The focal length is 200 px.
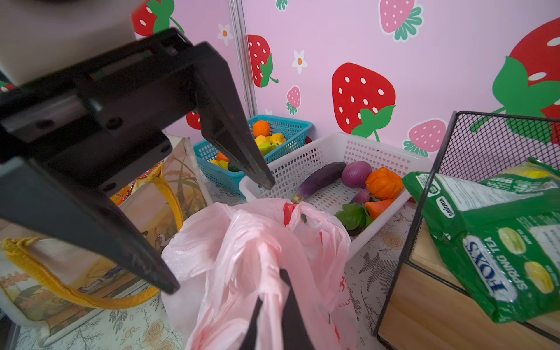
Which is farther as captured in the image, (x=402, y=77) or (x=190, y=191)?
(x=402, y=77)

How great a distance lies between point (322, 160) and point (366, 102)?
17.9cm

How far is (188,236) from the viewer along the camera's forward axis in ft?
0.550

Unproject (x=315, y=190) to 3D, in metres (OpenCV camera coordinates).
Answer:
(0.098, 0.048, 0.501)

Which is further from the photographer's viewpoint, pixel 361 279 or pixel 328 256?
pixel 361 279

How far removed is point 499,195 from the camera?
17.7cm

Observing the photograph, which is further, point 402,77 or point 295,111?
point 295,111

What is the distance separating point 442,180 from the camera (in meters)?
0.202

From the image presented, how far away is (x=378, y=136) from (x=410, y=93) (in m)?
0.116

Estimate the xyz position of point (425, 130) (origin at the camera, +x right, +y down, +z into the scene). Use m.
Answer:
(0.317, -0.079, 0.416)

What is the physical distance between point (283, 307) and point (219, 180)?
0.523 m

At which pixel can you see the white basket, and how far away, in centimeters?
(378, 152), 49.3 centimeters

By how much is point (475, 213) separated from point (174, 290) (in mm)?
228

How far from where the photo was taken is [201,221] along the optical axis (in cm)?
17.3

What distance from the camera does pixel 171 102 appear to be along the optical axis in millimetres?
115

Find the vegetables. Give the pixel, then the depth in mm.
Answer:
[321,178], 510 mm

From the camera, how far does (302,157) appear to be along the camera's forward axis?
517 mm

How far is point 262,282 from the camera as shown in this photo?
0.259 ft

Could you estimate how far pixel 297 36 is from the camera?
57.7 centimetres
